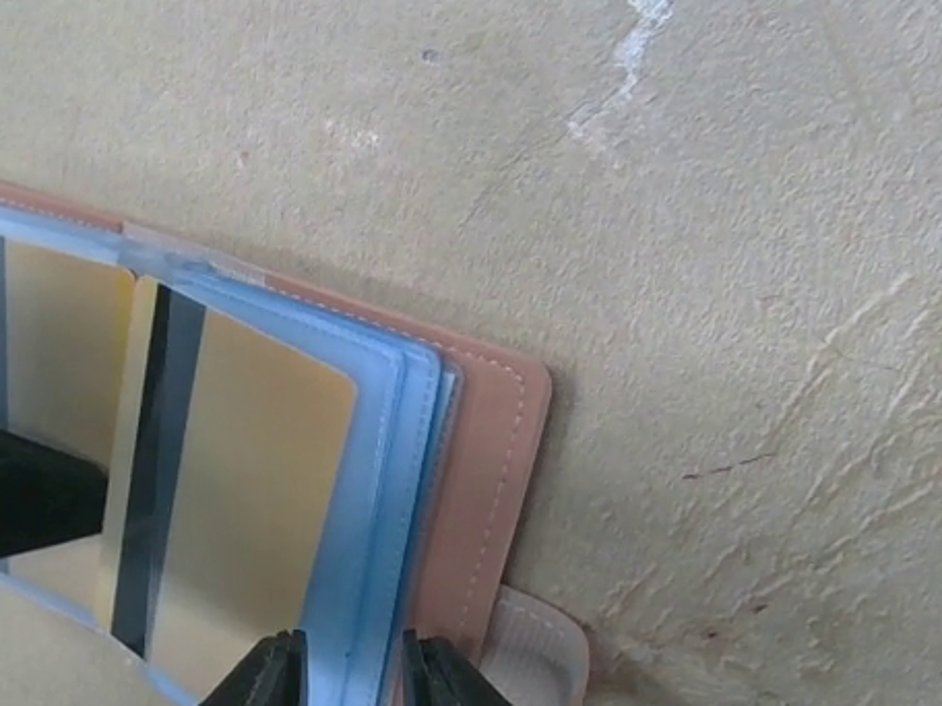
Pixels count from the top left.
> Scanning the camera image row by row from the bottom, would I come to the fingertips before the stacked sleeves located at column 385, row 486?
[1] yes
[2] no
[1]
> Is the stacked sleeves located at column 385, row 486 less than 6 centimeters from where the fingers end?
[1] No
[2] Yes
[2]
